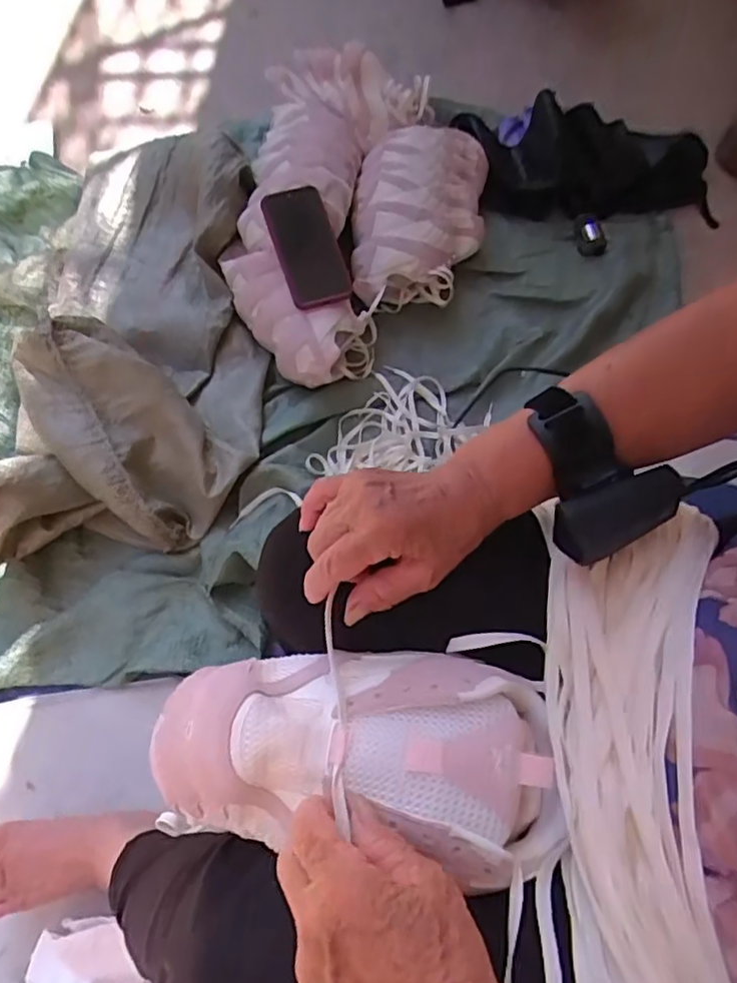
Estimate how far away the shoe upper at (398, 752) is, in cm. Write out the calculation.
Opposite edges: (150, 736), (565, 826)
True size ≈ 23.7 cm
Size in the image = √((565 − 150)² + (826 − 736)²) = 425 px
Focal length ≈ 620 px
Distance from the camera = focal length × true size / size in the image = 620 × 23.7 / 425 = 34.6 cm
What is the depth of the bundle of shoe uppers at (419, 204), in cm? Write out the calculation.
Opposite edges: (419, 125), (419, 301)
True size ≈ 27.9 cm
Size in the image = 301 − 125 = 176 px
Distance from the camera = focal length × true size / size in the image = 620 × 27.9 / 176 = 98.3 cm
